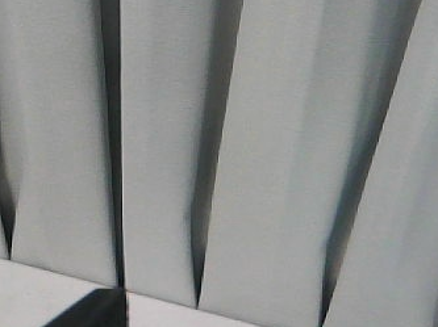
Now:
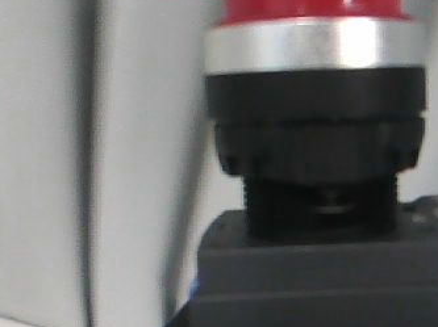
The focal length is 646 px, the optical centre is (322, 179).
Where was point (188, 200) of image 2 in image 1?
[213, 133]
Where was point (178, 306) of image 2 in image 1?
[204, 248]
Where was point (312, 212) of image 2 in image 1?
moved
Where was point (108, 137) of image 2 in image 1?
[136, 61]
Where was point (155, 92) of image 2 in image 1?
[180, 14]
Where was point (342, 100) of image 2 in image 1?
moved
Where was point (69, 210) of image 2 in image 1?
[98, 147]
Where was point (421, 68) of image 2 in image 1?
moved
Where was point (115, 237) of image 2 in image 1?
[142, 170]
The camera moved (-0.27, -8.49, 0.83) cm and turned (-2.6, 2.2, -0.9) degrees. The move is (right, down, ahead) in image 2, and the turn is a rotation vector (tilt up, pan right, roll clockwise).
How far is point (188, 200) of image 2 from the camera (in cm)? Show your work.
In image 1: (213, 133)
Lens distortion: small
With the camera's turn undone = (213, 133) rotated by (2.6, -2.2, 0.9) degrees = (188, 101)
Parallax in y = 101 - 200 = -99 px
Pixels from centre = 101 - 179 = -78 px
Depth = (focal length · move down - pixels from centre · move ahead) / parallax = (646 · (-8.49) - (-78) · 0.83) / (-99) = (-5484.54 - (-64.74)) / (-99) = -5419.8 / (-99) = 54.7 cm
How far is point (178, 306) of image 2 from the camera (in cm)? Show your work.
In image 1: (204, 248)
Lens distortion: small
With the camera's turn undone = (204, 248) rotated by (2.6, -2.2, 0.9) degrees = (178, 217)
Parallax in y = 217 - 306 = -89 px
Pixels from centre = 217 - 179 = 38 px
Depth = (focal length · move down - pixels from centre · move ahead) / parallax = (646 · (-8.49) - 38 · 0.83) / (-89) = (-5484.54 - 31.54) / (-89) = -5516.08 / (-89) = 62.0 cm
